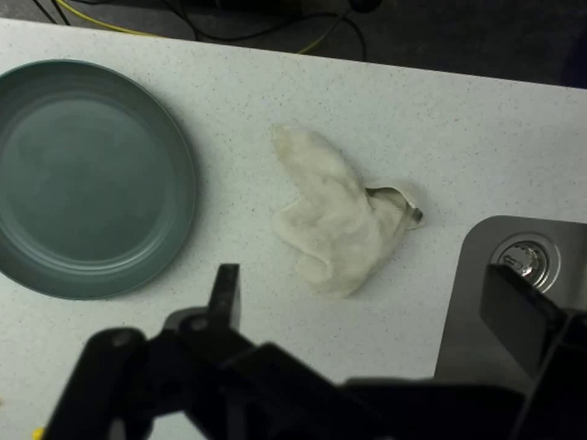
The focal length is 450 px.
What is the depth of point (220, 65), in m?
0.479
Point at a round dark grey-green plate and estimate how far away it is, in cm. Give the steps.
Position in the image: (73, 179)
Opposite edges: (71, 61), (71, 298)
Span in pixels = 298 − 61 = 237 px
Actual span ≈ 25.5 cm
Distance from the camera = focal length × actual span ÷ span in pixels = 450 × 25.5 ÷ 237 = 48.4 cm
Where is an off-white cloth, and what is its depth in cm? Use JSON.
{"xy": [345, 223], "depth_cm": 49.5}
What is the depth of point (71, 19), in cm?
132.1
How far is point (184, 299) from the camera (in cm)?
54.1
